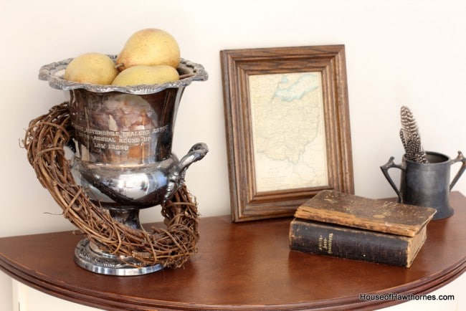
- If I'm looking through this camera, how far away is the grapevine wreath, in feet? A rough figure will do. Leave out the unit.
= 4
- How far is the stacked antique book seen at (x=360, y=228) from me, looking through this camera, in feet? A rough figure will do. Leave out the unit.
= 4
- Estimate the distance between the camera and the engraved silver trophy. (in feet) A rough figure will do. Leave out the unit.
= 4
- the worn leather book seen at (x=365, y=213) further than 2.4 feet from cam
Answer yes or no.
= Yes
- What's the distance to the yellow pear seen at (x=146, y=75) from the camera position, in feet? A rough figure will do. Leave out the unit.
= 4
